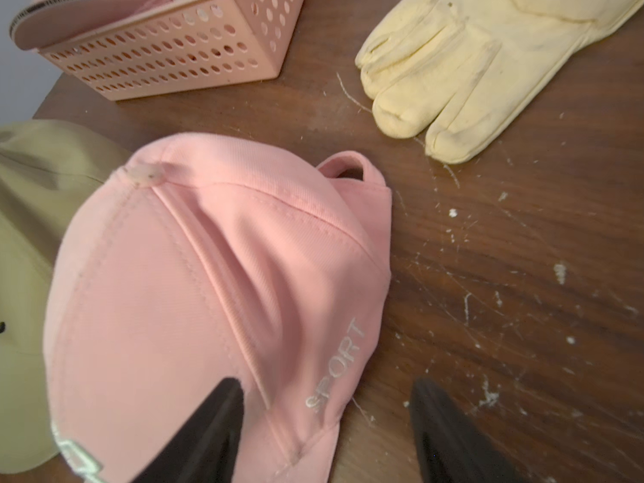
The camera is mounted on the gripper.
If a divider is placed between the cream glove and the pink baseball cap seen at 223,272, on which side of it in the image does the cream glove end up, right or left?
Right.
Which of the cream glove or the pink baseball cap seen at 223,272 would a wiper moving upward from the image's bottom border reach sooner?
The pink baseball cap.
Fill the blank with left or right so the sentence is correct for the camera view: 'The gripper is not to the ___ of the cream glove.'
Right.
If the camera fired its flash, would the cream glove catch more of that light than the pink baseball cap seen at 223,272?
No.
